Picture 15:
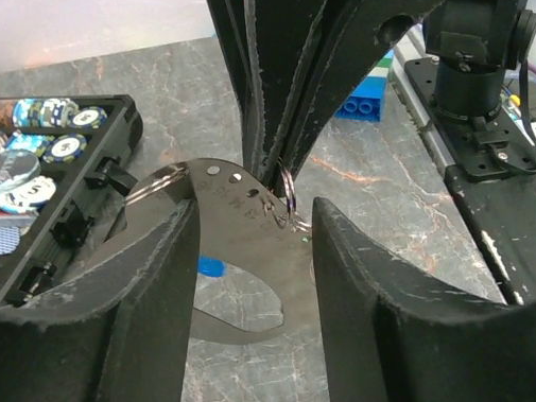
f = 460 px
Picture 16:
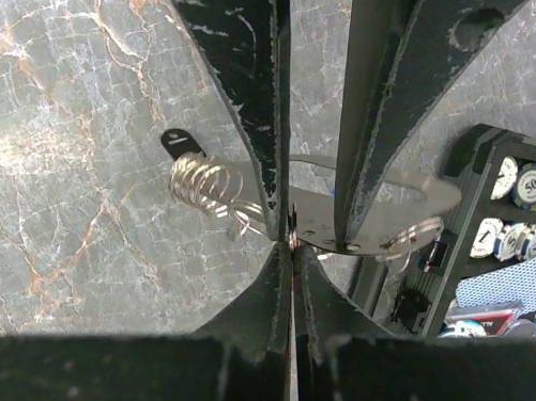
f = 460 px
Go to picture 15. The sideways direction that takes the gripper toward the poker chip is left.
